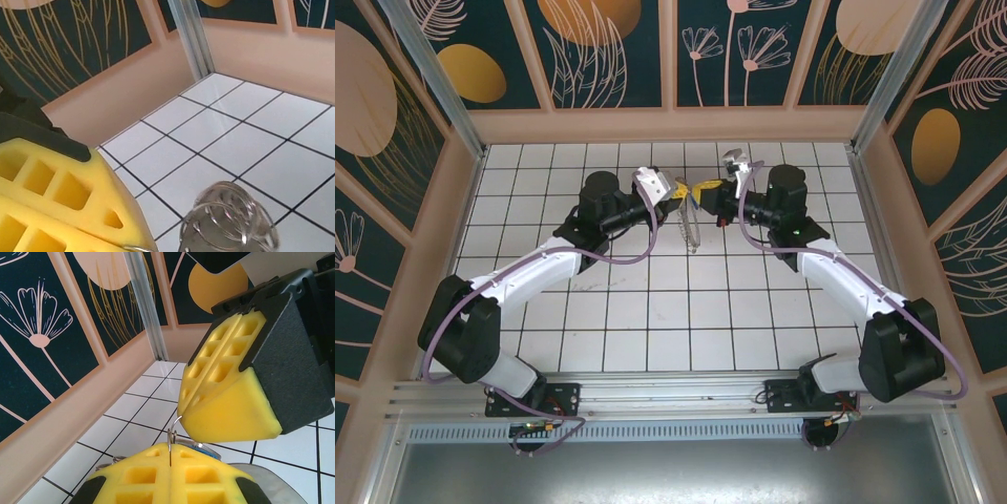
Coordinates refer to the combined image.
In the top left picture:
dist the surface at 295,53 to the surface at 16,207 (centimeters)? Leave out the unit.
61.8
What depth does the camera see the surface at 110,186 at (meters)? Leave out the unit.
0.111
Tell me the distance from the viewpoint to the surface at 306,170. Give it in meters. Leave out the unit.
0.506
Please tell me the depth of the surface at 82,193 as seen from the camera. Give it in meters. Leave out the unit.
0.116
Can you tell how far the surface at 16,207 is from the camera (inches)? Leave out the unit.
4.2
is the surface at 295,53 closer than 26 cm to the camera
No.
